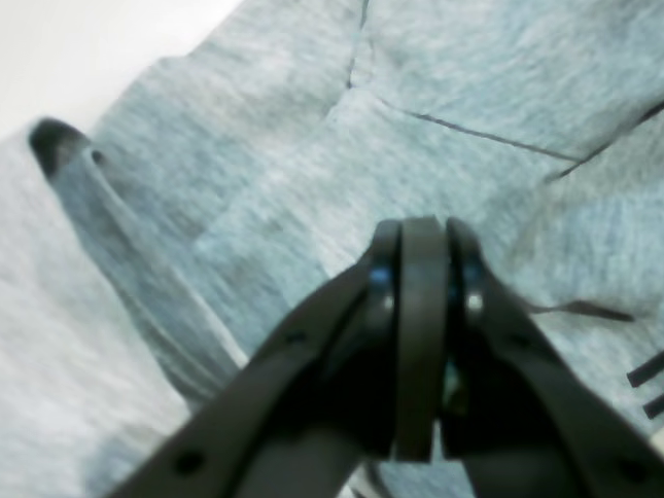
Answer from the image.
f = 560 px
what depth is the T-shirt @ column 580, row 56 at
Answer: 16.6 cm.
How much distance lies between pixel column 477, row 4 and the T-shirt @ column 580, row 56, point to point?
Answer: 3.5 cm.
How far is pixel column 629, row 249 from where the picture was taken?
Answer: 17.2 cm.
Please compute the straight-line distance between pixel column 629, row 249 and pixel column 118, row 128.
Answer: 15.7 cm.
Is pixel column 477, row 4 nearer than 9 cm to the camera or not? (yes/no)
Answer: No.
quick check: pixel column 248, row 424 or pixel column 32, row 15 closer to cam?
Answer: Pixel column 248, row 424.
